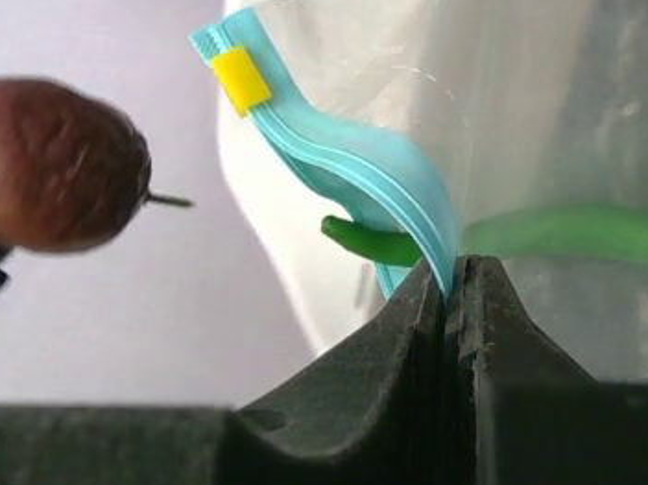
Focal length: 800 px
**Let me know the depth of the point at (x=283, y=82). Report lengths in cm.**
16.7 centimetres

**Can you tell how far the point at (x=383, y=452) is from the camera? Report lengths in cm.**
7.3 centimetres

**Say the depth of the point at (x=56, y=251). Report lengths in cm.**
27.3 centimetres

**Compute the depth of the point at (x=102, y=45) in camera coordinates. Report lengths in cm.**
75.7 centimetres

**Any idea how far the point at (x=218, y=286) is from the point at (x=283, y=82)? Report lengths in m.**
0.649 metres

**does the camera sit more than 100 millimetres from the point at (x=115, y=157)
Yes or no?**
yes

